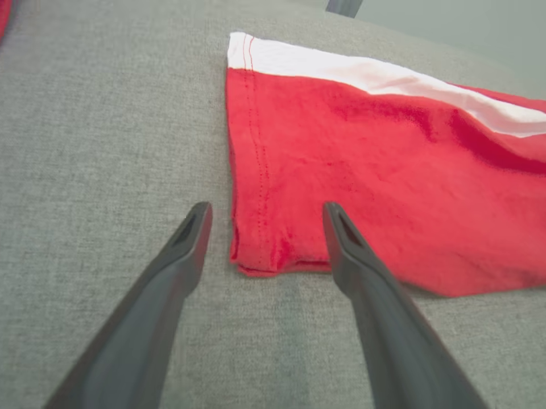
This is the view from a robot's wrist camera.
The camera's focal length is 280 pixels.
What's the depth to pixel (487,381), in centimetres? 14.0 cm.
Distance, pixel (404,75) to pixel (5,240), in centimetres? 24.6 cm
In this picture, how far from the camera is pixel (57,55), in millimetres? 158 mm, roughly.
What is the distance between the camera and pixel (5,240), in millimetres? Roughly 105 mm.
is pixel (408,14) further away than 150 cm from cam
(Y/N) N
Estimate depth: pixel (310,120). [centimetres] The camera is 17.6 cm from pixel (310,120).
